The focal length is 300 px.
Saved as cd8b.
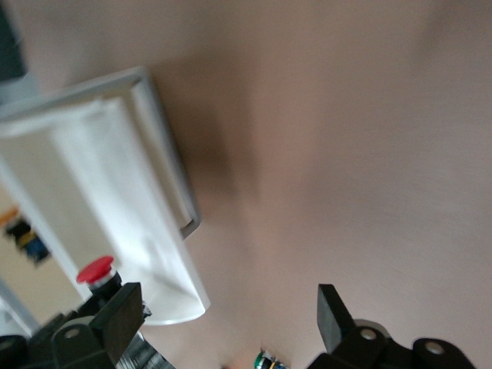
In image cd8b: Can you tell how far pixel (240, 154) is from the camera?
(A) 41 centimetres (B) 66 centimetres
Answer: A
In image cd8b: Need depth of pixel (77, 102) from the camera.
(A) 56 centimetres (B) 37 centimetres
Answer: B
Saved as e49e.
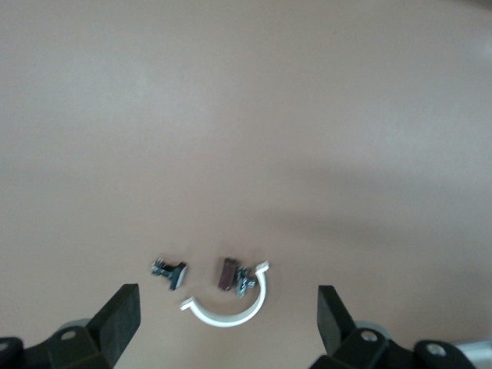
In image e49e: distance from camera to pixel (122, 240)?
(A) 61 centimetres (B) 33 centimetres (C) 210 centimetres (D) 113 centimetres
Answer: A
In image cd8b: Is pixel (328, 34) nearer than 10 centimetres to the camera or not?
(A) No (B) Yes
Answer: A
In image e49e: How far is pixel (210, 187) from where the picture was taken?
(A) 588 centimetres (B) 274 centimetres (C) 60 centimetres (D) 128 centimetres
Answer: C
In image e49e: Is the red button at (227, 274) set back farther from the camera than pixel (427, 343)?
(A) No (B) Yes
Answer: B
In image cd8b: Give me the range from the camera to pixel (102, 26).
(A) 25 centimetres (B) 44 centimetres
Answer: B
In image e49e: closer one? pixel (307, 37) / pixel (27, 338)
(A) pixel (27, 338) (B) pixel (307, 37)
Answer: B
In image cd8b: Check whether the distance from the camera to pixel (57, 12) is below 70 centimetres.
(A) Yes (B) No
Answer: A
